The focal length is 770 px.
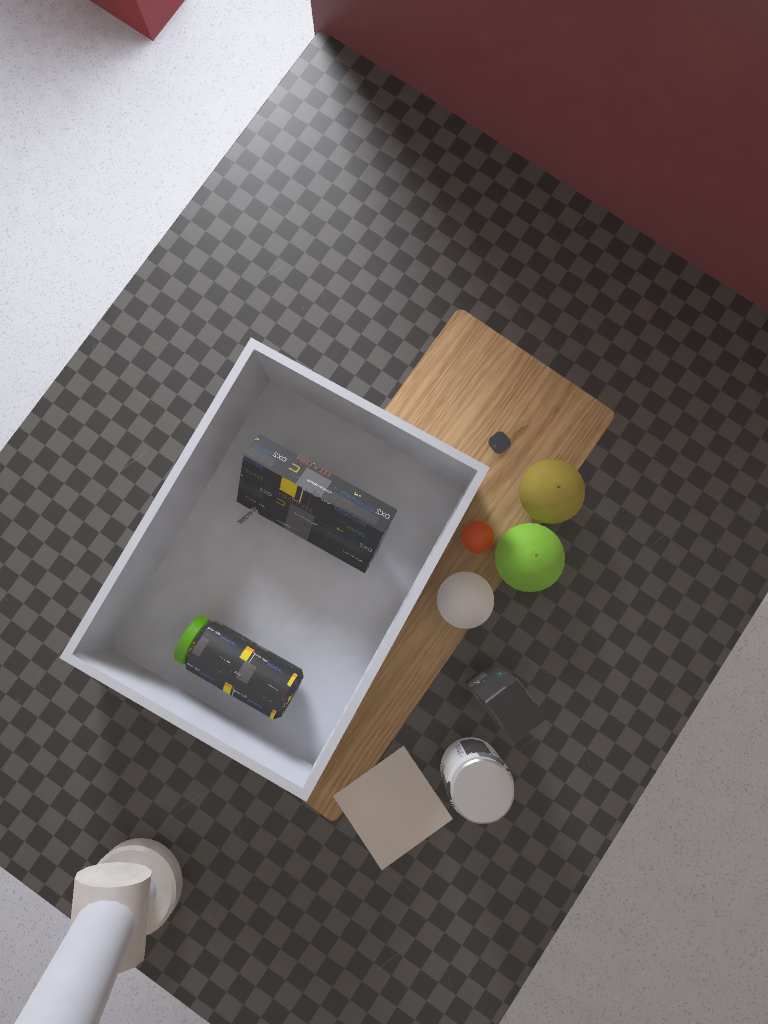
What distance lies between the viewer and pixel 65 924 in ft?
5.473

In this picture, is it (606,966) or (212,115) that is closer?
(606,966)

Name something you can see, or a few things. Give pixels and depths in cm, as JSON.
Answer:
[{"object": "ball", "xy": [465, 600], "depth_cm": 87.5}]

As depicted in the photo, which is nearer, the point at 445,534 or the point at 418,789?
the point at 445,534

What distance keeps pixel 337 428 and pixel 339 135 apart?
15.49 inches

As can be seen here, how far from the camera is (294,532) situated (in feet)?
3.045

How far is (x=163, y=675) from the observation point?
928 mm

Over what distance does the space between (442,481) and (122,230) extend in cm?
130.7

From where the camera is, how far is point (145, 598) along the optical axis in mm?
939

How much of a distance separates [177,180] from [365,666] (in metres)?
1.446

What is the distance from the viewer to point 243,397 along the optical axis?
0.910 metres

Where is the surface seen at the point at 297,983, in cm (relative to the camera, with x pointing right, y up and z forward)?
(-10.0, -54.2, 89.1)

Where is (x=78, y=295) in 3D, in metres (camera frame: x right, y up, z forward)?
(-0.725, 0.514, 1.838)

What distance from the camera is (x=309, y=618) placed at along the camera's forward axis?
93.6cm

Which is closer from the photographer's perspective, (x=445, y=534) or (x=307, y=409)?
(x=445, y=534)

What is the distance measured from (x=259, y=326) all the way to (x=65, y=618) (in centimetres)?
43.3

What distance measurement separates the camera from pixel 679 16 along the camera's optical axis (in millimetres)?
694

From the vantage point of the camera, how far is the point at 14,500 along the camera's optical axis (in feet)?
3.144
